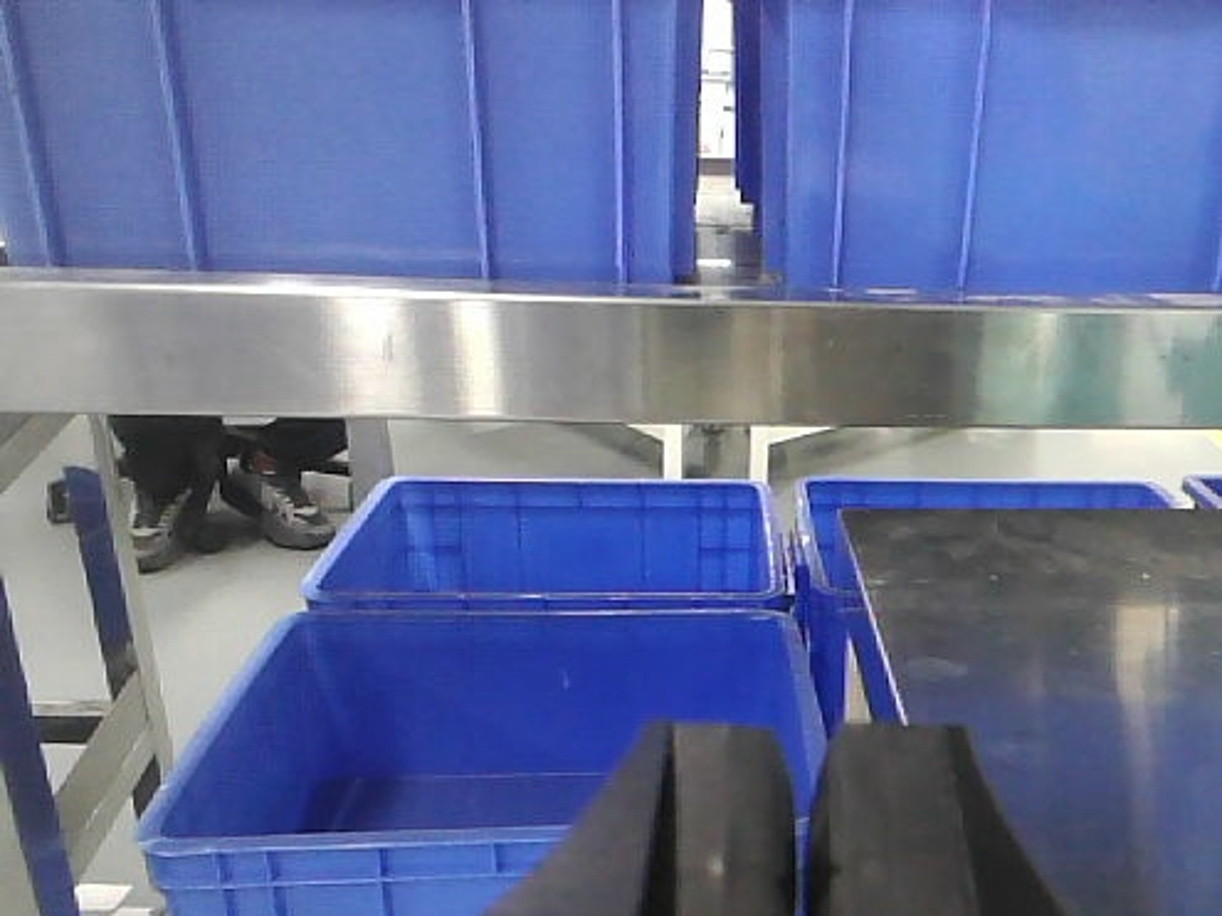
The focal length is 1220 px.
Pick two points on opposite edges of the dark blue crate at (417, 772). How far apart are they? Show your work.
True size ~ 50.8 cm
Edges: (161, 886), (775, 614)
Size in the image = sqrt((775 - 161)**2 + (886 - 614)**2) = 672 px
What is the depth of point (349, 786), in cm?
103.0
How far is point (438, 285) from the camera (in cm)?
57.5
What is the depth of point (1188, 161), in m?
0.620
